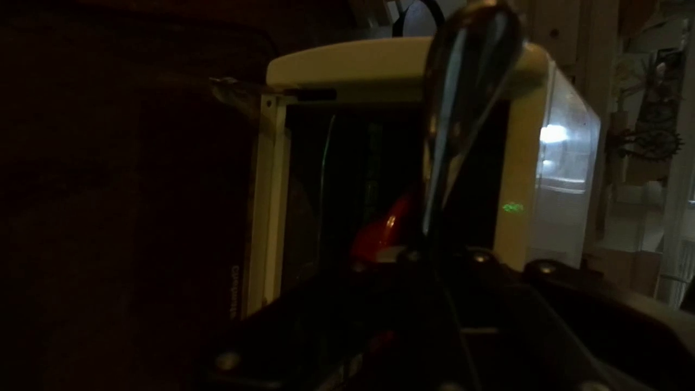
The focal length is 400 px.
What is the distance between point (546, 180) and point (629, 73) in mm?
1651

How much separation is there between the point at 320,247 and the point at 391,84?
16.6 cm

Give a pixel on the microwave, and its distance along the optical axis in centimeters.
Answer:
(348, 63), 23.3 centimeters

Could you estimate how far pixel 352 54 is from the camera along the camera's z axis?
231mm

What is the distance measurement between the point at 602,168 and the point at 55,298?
1.78 metres

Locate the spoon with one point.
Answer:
(453, 108)

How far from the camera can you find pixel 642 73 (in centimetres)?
156.2

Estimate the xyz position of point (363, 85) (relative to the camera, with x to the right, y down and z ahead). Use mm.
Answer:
(7, -65, 231)

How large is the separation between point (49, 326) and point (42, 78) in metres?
0.13

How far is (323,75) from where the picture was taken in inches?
9.60

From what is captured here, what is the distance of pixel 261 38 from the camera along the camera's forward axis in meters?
0.30

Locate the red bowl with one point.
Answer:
(377, 234)

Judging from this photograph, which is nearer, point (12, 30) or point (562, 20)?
point (12, 30)

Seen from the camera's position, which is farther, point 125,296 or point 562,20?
point 562,20

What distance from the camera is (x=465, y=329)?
0.10 metres

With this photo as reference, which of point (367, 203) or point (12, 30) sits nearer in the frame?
point (12, 30)

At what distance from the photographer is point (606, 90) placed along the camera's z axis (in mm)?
1376

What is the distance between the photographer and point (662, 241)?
1.61m

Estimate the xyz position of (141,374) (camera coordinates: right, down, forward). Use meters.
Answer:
(-0.131, 0.111, 0.250)

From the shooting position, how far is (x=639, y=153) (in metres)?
1.47
